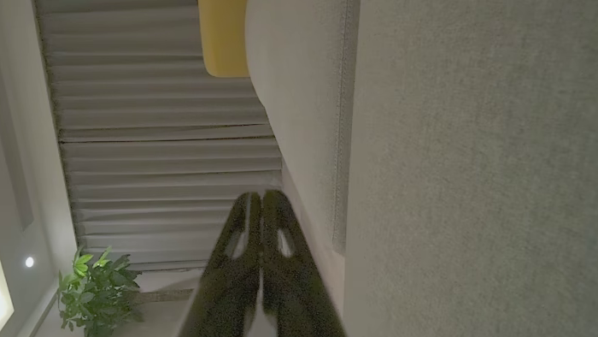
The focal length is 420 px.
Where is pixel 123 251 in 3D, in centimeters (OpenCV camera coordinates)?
(-175.8, 82.8, 406.6)

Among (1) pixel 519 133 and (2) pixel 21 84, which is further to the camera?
(2) pixel 21 84

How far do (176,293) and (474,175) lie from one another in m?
3.684

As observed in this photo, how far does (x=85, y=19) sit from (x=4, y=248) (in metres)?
2.015

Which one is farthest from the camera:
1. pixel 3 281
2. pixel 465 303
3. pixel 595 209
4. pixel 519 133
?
pixel 3 281

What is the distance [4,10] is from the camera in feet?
10.446

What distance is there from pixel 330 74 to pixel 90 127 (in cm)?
359.0

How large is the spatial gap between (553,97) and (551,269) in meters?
0.061

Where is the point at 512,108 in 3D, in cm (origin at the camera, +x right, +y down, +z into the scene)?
(8.3, -2.4, 17.4)

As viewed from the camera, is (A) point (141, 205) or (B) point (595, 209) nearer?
(B) point (595, 209)

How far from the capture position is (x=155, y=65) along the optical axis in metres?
3.546

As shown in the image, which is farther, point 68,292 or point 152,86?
point 152,86

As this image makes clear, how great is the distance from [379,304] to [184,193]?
3.835m

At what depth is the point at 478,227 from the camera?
0.648 feet

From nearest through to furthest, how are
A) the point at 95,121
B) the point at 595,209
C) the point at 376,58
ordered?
the point at 595,209, the point at 376,58, the point at 95,121

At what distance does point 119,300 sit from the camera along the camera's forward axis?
3.329 meters

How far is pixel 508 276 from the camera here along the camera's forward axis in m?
0.179

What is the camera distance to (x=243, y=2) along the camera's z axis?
2700mm

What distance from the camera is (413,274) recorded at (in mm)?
261

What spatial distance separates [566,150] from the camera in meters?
0.150

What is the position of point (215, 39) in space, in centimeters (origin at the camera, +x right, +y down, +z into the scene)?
(-57.5, -88.4, 286.0)

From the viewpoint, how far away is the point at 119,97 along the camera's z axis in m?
3.592

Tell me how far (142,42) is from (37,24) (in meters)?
0.869
